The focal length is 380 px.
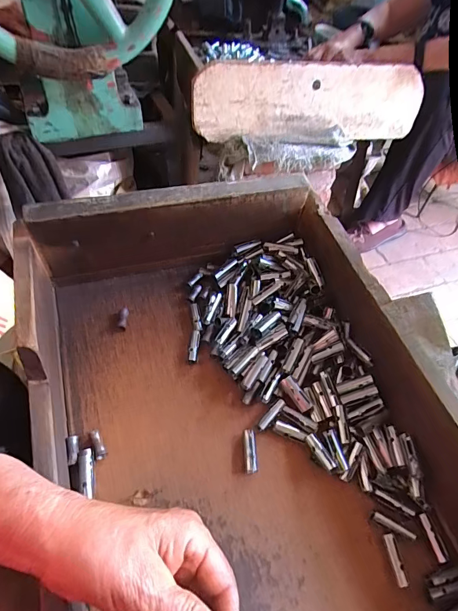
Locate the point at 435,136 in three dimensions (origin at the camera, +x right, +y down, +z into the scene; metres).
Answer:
(0.503, -0.411, 0.932)

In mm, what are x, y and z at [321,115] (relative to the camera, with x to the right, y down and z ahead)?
(199, -409, 823)

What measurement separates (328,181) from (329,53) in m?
0.387

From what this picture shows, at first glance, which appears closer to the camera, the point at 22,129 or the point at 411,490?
the point at 411,490

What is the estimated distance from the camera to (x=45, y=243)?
0.387 metres

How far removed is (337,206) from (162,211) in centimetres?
95.3

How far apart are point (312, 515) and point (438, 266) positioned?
104.4 centimetres

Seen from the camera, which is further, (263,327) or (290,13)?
(290,13)

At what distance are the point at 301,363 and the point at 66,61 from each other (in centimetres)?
59.8

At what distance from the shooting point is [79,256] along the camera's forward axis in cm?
41.6

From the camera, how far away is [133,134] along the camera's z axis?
2.565 feet

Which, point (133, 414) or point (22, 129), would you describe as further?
point (22, 129)

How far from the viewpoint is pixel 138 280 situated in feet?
1.523

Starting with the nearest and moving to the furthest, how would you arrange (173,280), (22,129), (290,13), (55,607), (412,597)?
(55,607)
(412,597)
(173,280)
(22,129)
(290,13)

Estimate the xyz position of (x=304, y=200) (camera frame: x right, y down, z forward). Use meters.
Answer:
(0.088, -0.123, 0.447)

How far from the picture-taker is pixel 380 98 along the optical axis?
82.3 centimetres

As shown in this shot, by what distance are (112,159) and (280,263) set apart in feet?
2.035

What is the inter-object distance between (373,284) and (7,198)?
715mm

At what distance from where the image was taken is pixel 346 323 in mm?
408

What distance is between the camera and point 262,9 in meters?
1.066

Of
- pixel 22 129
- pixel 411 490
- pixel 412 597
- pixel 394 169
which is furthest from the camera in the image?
pixel 394 169

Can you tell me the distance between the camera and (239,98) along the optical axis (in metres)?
0.757

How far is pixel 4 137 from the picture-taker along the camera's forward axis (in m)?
0.696
